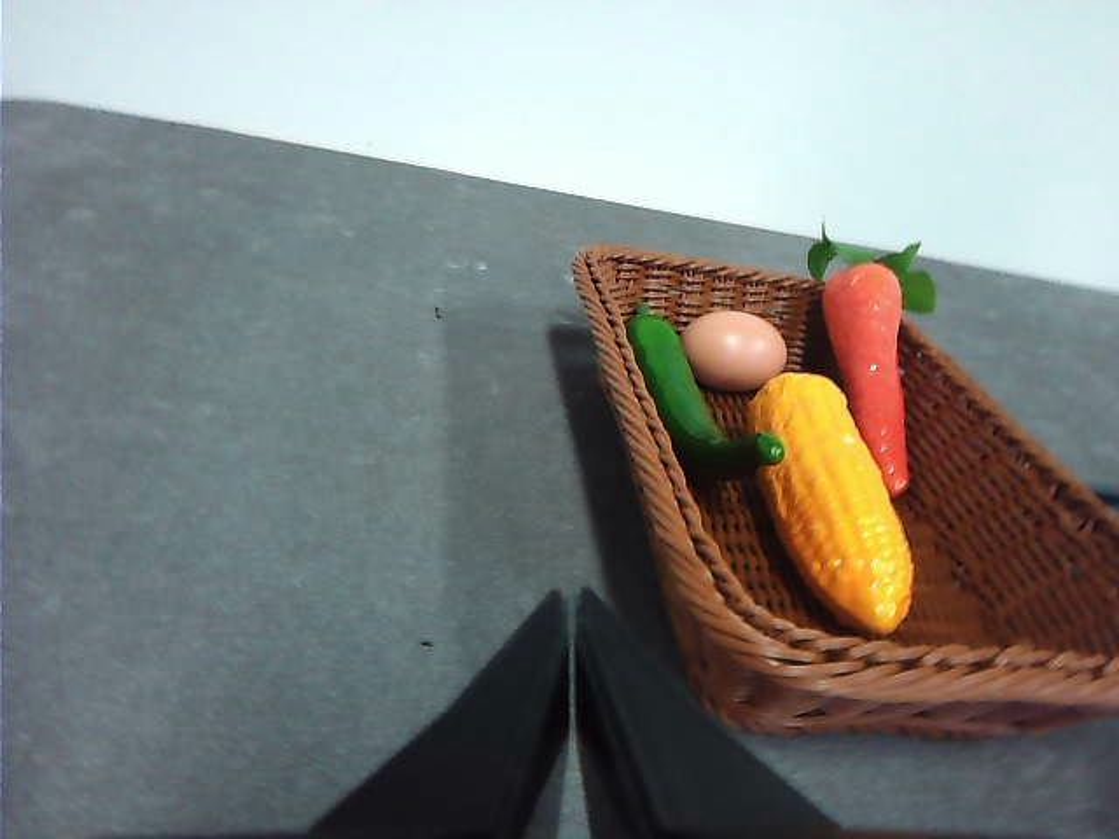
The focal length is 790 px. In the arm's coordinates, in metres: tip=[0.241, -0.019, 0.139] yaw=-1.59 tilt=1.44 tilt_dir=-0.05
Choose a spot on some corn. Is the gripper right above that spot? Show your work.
Corn: at (826, 493)
Where the gripper would land: below the picture
Error right in the picture: about 0.110 m
Error up in the picture: about 0.157 m
Picture right, in the arm's axes = (cos(yaw), sin(yaw)) = (cos(-1.59), sin(-1.59)) = (-0.019, -1.000)
Picture up, in the arm's axes = (-sin(yaw), cos(yaw)) = (1.000, -0.019)
Move = error right * picture right + error up * picture up = 0.110 * (-0.019, -1.000) + 0.157 * (1.000, -0.019) = (0.155, -0.113) m
Target = tip + move = (0.241, -0.019) + (0.155, -0.113) = (0.396, -0.132) m
Length of the move = sqrt(0.155^2 + (-0.113)^2) = 0.192 m
Lined up (within 0.02 m)? 0.192 >= 0.02, so no
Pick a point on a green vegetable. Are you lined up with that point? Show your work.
Green vegetable: at (708, 453)
Where the gripper would land: below the picture
Error right in the picture: about 0.074 m
Error up in the picture: about 0.196 m
Picture right, in the arm's axes = (cos(yaw), sin(yaw)) = (cos(-1.59), sin(-1.59)) = (-0.019, -1.000)
Picture up, in the arm's axes = (-sin(yaw), cos(yaw)) = (1.000, -0.019)
Move = error right * picture right + error up * picture up = 0.074 * (-0.019, -1.000) + 0.196 * (1.000, -0.019) = (0.195, -0.078) m
Target = tip + move = (0.241, -0.019) + (0.195, -0.078) = (0.436, -0.097) m
Length of the move = sqrt(0.195^2 + (-0.078)^2) = 0.210 m
Lined up (within 0.02 m)? 0.210 >= 0.02, so no
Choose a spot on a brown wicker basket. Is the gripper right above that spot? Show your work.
Brown wicker basket: at (941, 668)
Where the gripper would land: below the picture
Error right in the picture: about 0.116 m
Error up in the picture: about 0.067 m
Picture right, in the arm's axes = (cos(yaw), sin(yaw)) = (cos(-1.59), sin(-1.59)) = (-0.019, -1.000)
Picture up, in the arm's axes = (-sin(yaw), cos(yaw)) = (1.000, -0.019)
Move = error right * picture right + error up * picture up = 0.116 * (-0.019, -1.000) + 0.067 * (1.000, -0.019) = (0.065, -0.117) m
Target = tip + move = (0.241, -0.019) + (0.065, -0.117) = (0.306, -0.136) m
Length of the move = sqrt(0.065^2 + (-0.117)^2) = 0.134 m
Lined up (within 0.02 m)? 0.134 >= 0.02, so no
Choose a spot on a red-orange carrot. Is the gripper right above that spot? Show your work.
Red-orange carrot: at (864, 292)
Where the gripper would land: below the picture
Error right in the picture: about 0.167 m
Error up in the picture: about 0.319 m
Picture right, in the arm's axes = (cos(yaw), sin(yaw)) = (cos(-1.59), sin(-1.59)) = (-0.019, -1.000)
Picture up, in the arm's axes = (-sin(yaw), cos(yaw)) = (1.000, -0.019)
Move = error right * picture right + error up * picture up = 0.167 * (-0.019, -1.000) + 0.319 * (1.000, -0.019) = (0.316, -0.173) m
Target = tip + move = (0.241, -0.019) + (0.316, -0.173) = (0.557, -0.192) m
Length of the move = sqrt(0.316^2 + (-0.173)^2) = 0.360 m
Lined up (within 0.02 m)? 0.360 >= 0.02, so no
